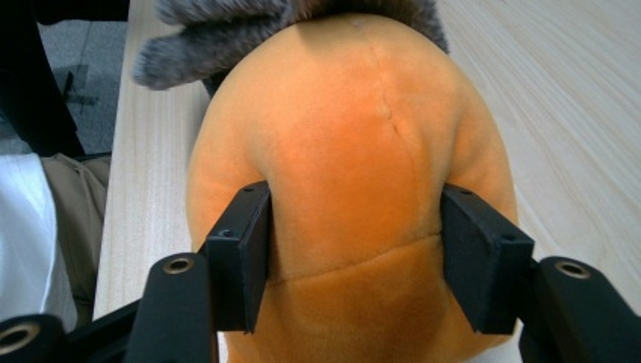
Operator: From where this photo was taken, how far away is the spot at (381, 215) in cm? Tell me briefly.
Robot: I'd say 8 cm.
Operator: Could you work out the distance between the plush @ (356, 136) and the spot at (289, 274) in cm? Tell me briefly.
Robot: It comes to 4 cm.
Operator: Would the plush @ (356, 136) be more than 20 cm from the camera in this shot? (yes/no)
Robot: no
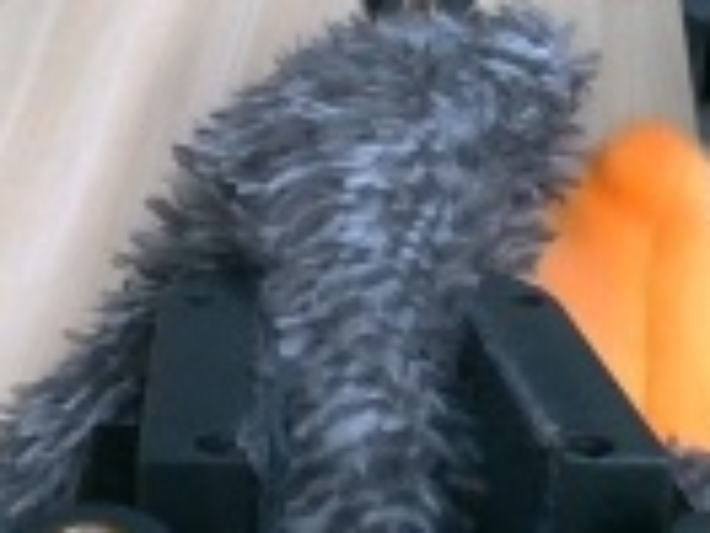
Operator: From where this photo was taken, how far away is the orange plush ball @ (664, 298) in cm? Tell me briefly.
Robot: I'd say 15 cm.
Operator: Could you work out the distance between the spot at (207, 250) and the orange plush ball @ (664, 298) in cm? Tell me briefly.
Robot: It comes to 6 cm.
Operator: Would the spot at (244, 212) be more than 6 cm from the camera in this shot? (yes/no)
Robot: yes
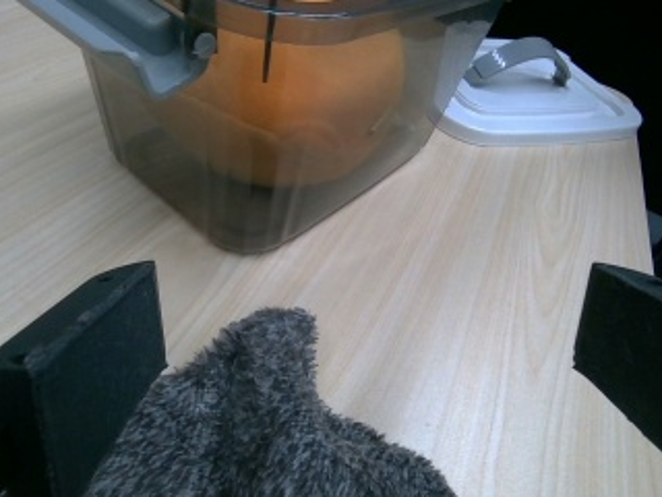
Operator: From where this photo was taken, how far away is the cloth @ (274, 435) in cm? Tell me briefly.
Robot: I'd say 13 cm.
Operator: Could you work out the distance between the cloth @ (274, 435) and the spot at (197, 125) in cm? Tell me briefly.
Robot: It comes to 12 cm.
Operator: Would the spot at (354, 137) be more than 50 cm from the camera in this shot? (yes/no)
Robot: no
